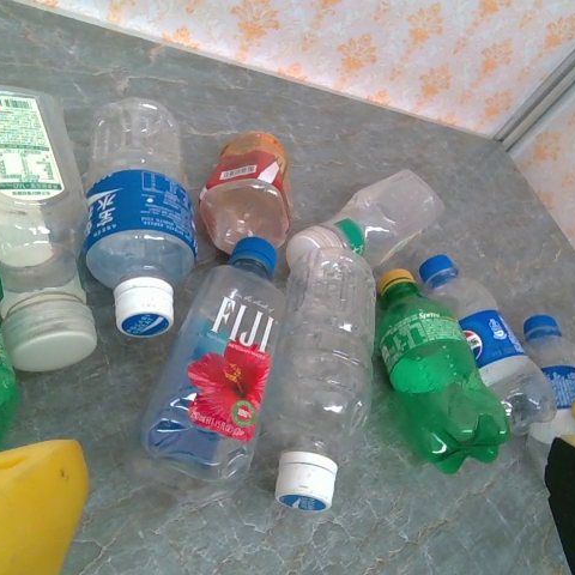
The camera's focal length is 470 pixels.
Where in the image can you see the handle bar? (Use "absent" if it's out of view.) absent
Find the Fiji bottle and give the pixel. (Use "absent" if it's out of view.) (223, 377)
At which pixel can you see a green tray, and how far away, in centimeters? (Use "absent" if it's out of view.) absent
